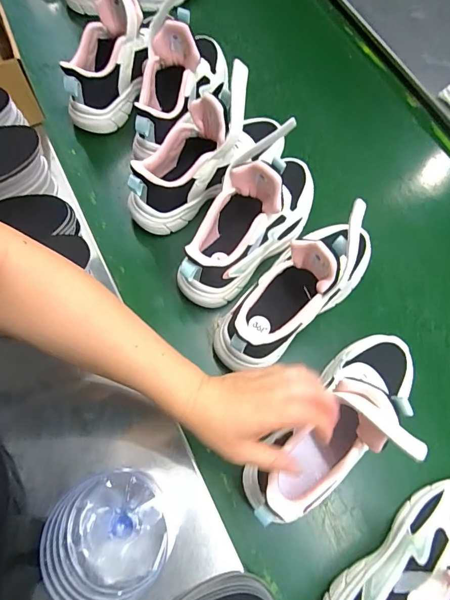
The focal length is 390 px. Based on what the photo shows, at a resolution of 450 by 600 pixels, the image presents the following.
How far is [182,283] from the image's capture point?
1.612ft

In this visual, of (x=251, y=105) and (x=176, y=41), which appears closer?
(x=176, y=41)

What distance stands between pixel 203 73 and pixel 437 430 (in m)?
0.581

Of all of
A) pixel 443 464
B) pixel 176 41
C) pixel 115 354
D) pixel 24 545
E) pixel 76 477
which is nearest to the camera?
pixel 115 354

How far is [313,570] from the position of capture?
418 mm

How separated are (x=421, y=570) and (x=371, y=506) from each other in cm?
9.2

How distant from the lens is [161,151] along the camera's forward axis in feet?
1.643

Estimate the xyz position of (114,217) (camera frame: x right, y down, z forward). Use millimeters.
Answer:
(-158, -118, 564)

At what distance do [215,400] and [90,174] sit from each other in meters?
0.435

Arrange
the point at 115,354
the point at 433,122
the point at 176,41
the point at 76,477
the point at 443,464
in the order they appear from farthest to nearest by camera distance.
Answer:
the point at 433,122 → the point at 176,41 → the point at 443,464 → the point at 76,477 → the point at 115,354

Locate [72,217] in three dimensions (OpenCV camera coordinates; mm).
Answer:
(-188, -101, 487)

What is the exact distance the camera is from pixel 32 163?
46.8 cm

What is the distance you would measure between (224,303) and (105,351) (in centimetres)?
23.0

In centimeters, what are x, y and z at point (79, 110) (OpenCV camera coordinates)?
(-21.1, -27.5, 57.2)

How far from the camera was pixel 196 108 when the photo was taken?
487mm

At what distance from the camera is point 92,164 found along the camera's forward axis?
603mm

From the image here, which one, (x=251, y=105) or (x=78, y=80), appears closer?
(x=78, y=80)

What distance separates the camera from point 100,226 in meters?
0.564

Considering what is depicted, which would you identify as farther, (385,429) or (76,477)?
(76,477)

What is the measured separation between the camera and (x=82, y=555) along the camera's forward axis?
14.88 inches

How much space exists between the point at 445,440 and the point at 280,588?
25.1cm

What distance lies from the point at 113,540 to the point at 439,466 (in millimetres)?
363

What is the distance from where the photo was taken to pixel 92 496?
1.325ft
